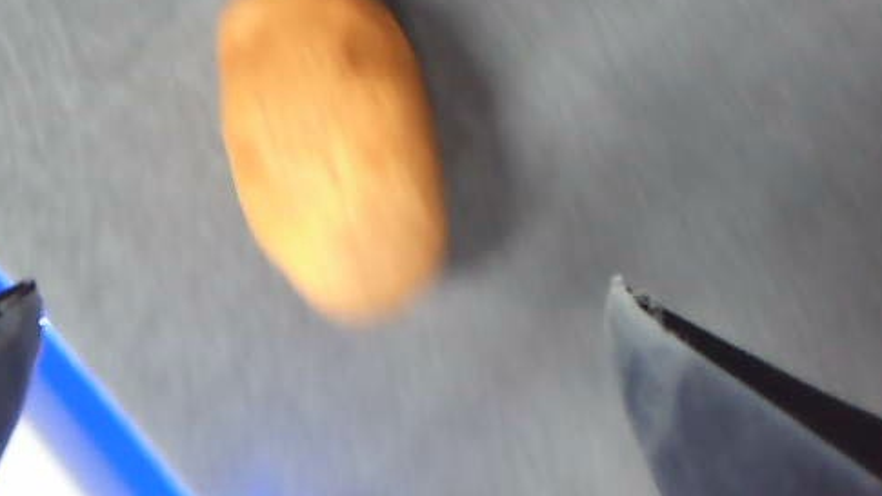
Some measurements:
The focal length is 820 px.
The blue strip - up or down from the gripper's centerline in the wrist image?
down
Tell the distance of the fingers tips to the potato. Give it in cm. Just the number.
7.6
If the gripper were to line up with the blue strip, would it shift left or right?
left
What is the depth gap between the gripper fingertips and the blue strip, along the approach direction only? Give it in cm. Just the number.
10.8
